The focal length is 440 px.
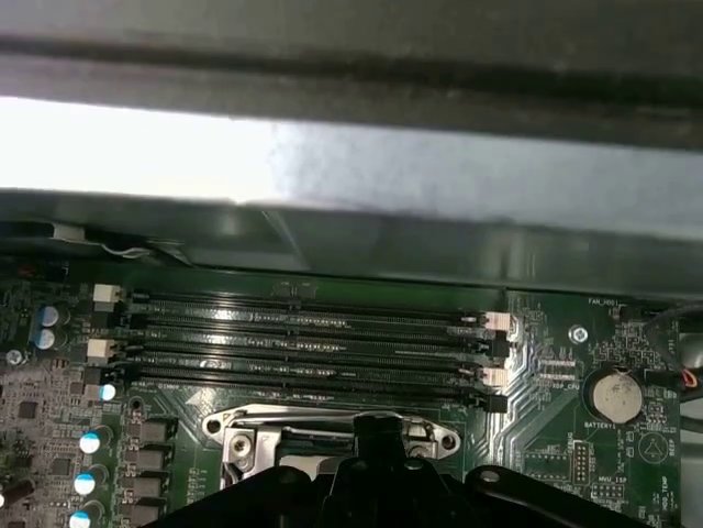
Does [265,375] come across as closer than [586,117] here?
No

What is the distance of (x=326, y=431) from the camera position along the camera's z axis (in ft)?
0.560

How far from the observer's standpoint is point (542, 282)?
172 mm

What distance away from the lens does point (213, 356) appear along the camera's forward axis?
6.90 inches

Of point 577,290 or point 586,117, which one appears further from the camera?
point 577,290

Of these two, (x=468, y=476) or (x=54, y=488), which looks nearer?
(x=468, y=476)

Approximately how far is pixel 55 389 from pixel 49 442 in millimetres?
20

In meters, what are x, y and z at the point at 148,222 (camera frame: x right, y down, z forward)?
(-0.058, -0.013, 0.125)

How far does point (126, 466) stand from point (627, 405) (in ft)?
0.657

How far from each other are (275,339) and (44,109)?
0.150m

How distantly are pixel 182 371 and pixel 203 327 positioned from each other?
19 mm

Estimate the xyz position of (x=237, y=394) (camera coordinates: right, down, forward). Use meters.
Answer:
(-0.044, 0.050, 0.174)

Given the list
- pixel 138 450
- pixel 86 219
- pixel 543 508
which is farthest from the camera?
pixel 138 450

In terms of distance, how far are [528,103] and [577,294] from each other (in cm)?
17.2

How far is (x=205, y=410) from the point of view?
0.173 m

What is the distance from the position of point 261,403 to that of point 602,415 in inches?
5.35

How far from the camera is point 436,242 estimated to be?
0.339ft

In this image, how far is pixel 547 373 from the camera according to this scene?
0.585 ft

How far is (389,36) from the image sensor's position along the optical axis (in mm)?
32

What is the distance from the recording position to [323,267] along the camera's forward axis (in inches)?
6.66

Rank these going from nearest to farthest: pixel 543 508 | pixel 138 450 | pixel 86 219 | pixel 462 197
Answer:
pixel 462 197 < pixel 543 508 < pixel 86 219 < pixel 138 450

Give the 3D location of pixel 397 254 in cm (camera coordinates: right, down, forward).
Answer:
(1.4, -0.4, 12.6)

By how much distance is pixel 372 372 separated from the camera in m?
0.175
